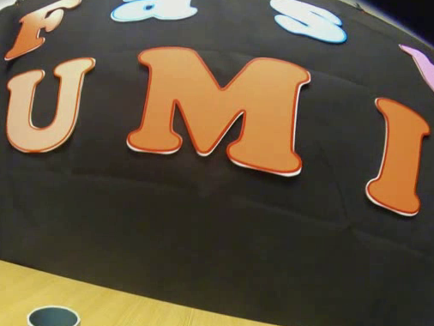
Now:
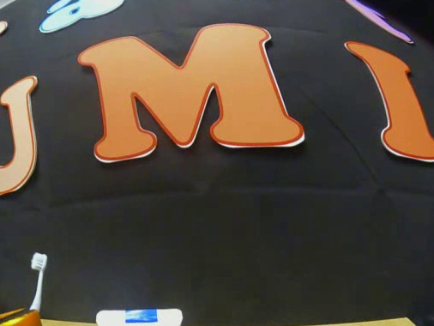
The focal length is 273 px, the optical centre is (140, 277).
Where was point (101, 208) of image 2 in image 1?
[117, 186]
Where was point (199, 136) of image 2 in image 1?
[217, 150]
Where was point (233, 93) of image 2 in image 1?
[256, 122]
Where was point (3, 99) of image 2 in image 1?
[57, 70]
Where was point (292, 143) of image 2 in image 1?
[288, 174]
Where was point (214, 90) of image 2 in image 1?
[242, 115]
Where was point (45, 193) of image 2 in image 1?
[71, 161]
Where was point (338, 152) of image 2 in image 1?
[325, 188]
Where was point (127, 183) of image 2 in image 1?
[146, 171]
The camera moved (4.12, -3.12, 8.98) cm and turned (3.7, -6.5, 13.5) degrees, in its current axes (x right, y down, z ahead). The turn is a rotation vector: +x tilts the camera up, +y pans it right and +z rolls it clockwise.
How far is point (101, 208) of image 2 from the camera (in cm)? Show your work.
In image 1: (117, 186)
Lens distortion: too large to triangulate
Estimated depth: about 51.0 cm
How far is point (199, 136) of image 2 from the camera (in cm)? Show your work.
In image 1: (217, 150)
Lens distortion: too large to triangulate
Estimated depth: about 37.7 cm
